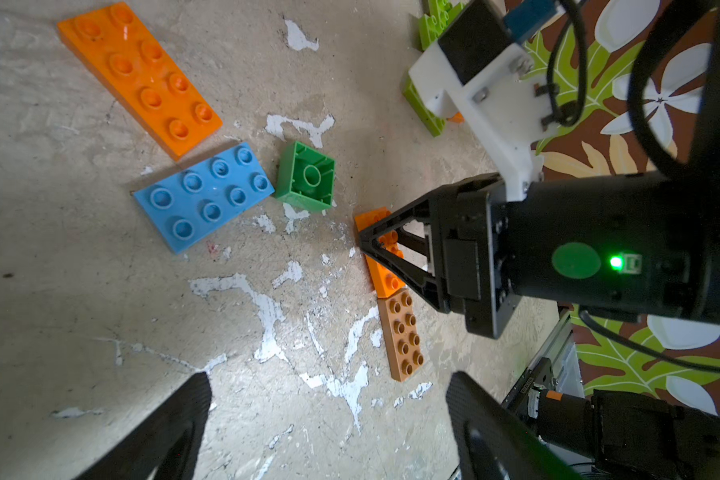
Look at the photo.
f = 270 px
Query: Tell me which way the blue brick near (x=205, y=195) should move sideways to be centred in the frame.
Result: Right
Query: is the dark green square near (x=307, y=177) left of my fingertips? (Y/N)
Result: Y
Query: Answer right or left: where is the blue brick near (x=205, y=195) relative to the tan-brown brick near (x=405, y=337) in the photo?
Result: Left
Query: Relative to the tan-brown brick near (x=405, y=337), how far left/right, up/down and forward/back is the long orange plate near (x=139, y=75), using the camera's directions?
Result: Left by 15.2 cm / up by 15.0 cm / back by 9.8 cm
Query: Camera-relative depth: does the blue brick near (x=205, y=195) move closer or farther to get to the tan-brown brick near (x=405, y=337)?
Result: Farther
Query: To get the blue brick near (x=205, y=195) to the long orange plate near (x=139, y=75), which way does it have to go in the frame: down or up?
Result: Up
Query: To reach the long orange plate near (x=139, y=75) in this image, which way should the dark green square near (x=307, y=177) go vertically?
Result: Up
